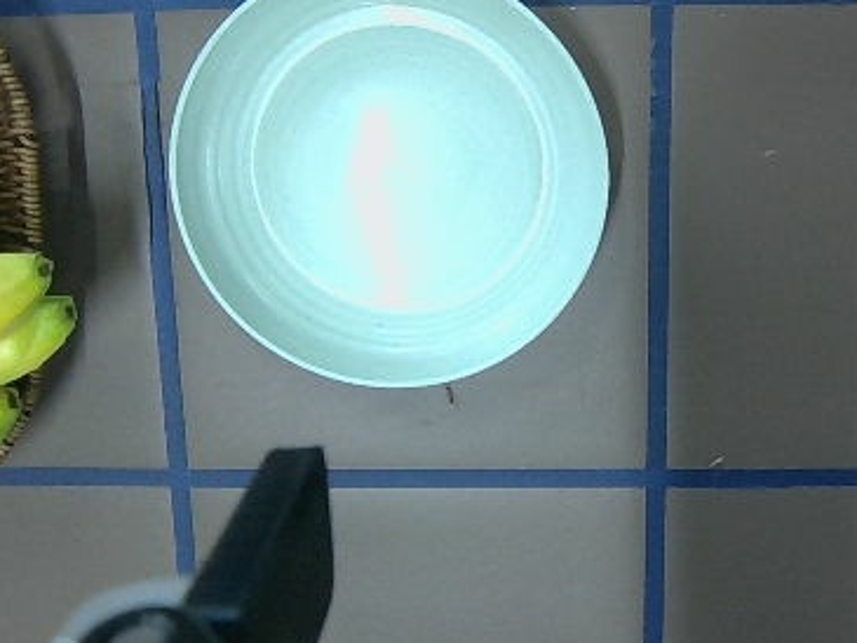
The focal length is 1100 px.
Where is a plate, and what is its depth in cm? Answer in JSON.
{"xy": [388, 181], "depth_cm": 51.2}
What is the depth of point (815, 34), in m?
0.50
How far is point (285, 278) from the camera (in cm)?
51.9
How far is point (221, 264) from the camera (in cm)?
50.9
